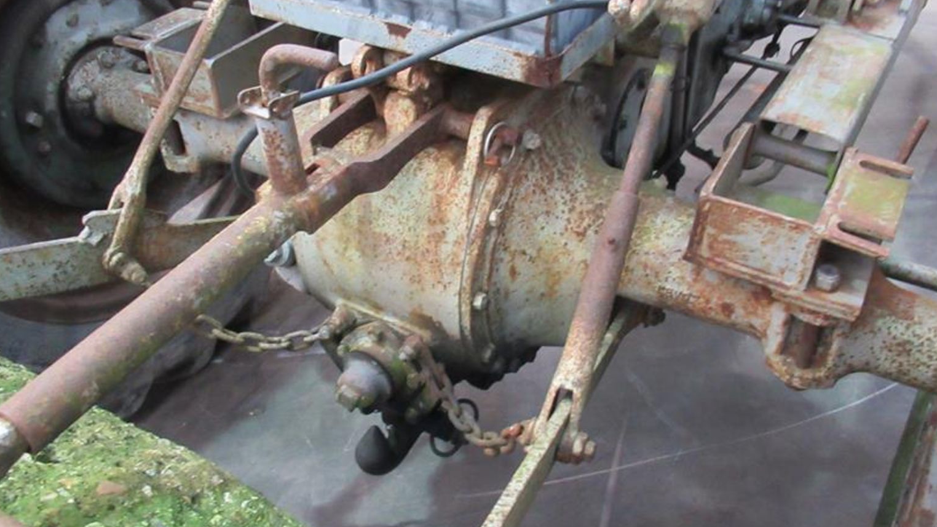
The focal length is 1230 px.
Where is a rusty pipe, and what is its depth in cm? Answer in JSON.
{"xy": [182, 299], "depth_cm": 112.8}
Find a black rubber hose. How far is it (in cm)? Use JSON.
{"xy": [482, 29], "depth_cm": 123.0}
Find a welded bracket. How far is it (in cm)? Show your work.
Pixel: (801, 233)
Edges: (693, 229), (896, 230)
Size in the image = √((896 - 693)² + (230 - 229)²) = 203 px
Physical size ≈ 20.6 cm
Depth = focal length × physical size / size in the image = 1230 × 20.6 / 203 = 124.8 cm
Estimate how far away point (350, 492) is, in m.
1.85
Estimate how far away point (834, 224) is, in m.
1.21
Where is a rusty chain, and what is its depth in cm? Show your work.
Pixel: (276, 340)
Edges: (195, 332), (353, 324)
Size in the image = √((353 - 195)² + (332 - 324)²) = 158 px
Physical size ≈ 18.6 cm
Depth = focal length × physical size / size in the image = 1230 × 18.6 / 158 = 144.8 cm
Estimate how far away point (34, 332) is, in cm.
175.8
